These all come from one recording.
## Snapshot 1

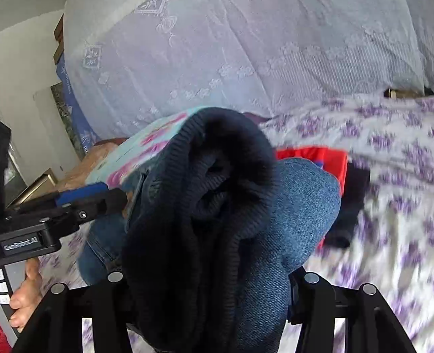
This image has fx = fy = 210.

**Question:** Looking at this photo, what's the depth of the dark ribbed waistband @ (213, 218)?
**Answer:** 84 mm

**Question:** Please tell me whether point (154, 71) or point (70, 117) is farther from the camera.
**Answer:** Point (70, 117)

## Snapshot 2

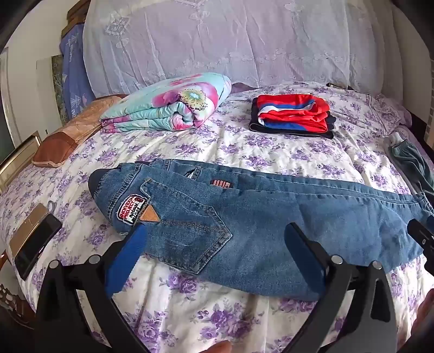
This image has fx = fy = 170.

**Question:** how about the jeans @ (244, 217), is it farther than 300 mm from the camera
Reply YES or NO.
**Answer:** NO

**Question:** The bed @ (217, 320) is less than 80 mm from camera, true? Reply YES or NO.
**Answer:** NO

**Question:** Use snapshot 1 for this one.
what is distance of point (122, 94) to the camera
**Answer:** 832 mm

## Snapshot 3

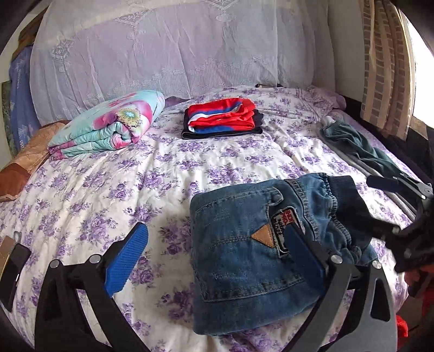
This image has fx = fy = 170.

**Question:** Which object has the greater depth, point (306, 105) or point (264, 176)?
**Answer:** Point (306, 105)

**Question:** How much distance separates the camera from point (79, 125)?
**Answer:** 414 mm

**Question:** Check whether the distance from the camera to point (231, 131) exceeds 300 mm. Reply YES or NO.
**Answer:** YES

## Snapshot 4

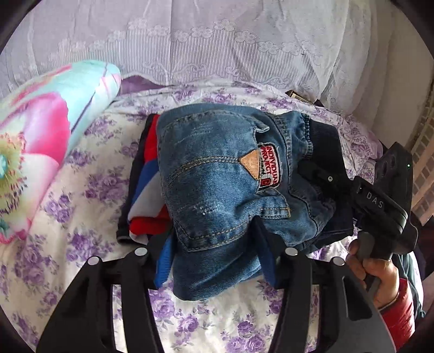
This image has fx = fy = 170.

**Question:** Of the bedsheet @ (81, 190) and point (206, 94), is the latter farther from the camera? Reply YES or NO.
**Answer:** YES

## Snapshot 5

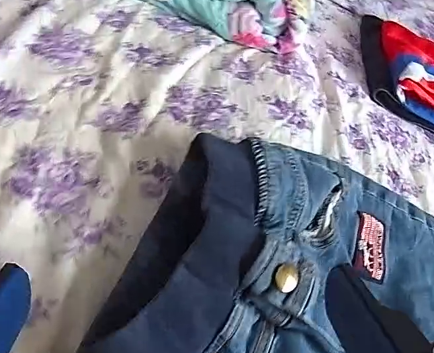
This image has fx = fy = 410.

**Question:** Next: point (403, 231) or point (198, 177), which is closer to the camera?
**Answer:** Point (198, 177)

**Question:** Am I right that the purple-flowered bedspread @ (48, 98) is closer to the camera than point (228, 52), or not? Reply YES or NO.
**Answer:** YES

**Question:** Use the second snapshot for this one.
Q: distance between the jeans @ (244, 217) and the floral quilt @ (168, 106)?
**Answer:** 392 mm

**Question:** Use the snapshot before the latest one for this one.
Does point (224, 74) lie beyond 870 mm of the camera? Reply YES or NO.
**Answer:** NO

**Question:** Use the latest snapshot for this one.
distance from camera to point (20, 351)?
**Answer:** 182 mm

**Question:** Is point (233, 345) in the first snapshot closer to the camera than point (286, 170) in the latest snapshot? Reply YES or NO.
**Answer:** YES

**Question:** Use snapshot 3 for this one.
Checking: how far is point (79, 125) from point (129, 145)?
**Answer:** 229 mm

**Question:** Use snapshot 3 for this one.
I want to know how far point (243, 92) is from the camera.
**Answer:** 702 mm

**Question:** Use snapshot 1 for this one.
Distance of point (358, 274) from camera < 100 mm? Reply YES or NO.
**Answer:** NO

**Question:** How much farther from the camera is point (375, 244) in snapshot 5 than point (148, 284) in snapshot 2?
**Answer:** 188 mm

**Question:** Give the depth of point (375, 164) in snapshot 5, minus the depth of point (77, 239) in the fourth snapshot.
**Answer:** 298 mm

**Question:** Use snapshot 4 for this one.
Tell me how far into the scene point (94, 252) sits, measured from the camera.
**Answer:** 134 mm

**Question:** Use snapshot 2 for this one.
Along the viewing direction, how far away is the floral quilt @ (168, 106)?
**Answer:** 442 mm

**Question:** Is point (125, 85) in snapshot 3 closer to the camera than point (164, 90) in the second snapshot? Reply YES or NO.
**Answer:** NO

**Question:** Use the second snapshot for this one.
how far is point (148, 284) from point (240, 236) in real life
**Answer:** 119 mm

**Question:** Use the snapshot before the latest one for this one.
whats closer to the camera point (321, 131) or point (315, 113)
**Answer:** Point (321, 131)

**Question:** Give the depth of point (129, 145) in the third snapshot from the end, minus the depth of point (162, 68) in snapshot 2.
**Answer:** -260 mm

